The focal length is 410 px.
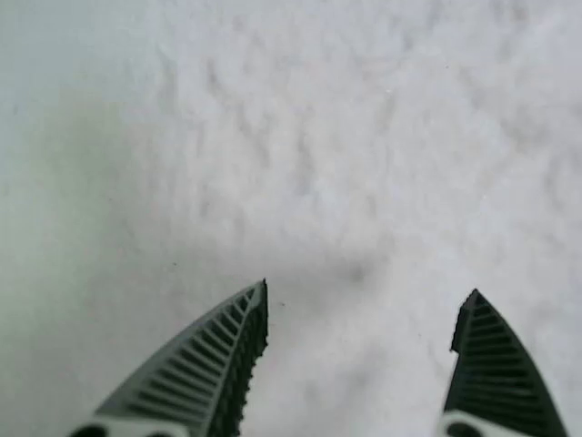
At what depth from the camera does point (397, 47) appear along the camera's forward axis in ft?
0.476

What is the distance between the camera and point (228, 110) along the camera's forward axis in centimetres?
15.4

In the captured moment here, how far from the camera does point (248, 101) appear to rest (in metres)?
0.153

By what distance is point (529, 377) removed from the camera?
84 millimetres

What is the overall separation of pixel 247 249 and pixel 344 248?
0.113ft

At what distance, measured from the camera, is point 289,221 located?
147mm

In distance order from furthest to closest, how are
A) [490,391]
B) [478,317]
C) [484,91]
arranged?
1. [484,91]
2. [478,317]
3. [490,391]

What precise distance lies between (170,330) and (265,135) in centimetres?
7.9

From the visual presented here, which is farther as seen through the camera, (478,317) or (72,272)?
(72,272)

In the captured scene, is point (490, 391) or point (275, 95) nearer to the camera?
point (490, 391)

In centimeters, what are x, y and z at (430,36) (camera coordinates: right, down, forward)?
(5.1, -6.1, 14.3)

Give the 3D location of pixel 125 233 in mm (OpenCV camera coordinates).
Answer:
(-59, 8, 158)

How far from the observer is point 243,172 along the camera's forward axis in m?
0.152

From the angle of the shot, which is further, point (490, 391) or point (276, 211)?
point (276, 211)

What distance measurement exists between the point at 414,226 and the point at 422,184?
0.014 m

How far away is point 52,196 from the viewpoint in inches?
6.45

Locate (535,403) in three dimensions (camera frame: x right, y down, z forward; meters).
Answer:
(0.048, 0.036, 0.079)

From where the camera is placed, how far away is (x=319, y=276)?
14.4 centimetres

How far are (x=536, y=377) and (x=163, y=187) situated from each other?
12.8cm

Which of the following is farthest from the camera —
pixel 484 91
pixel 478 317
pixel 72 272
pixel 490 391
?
pixel 72 272

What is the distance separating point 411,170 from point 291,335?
70 mm

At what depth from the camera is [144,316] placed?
0.154 metres

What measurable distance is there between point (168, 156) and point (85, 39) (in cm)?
6.0
